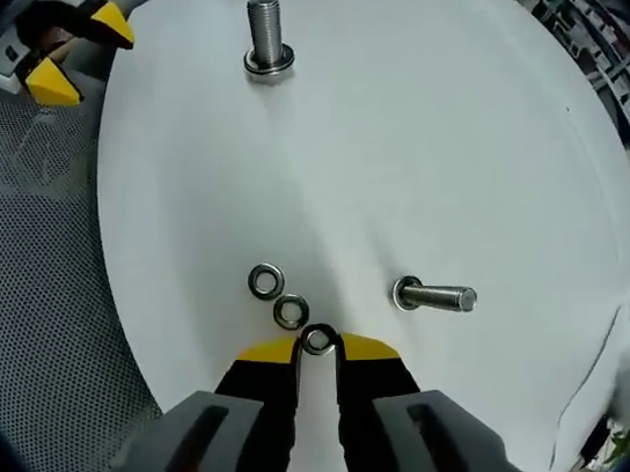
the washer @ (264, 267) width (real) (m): 0.020
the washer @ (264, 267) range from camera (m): 0.130
